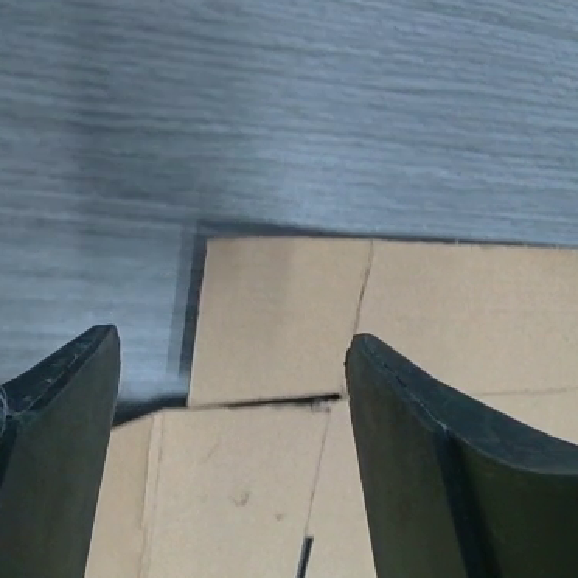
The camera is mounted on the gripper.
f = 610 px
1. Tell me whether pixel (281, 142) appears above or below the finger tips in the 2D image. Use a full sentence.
In the 2D image, pixel (281, 142) is above the finger tips.
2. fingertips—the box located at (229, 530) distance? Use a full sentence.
Distance from the claw tips to the box located at (229, 530) is estimated at 113 millimetres.
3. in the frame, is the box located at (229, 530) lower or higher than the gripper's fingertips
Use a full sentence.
The box located at (229, 530) is lower in the frame.
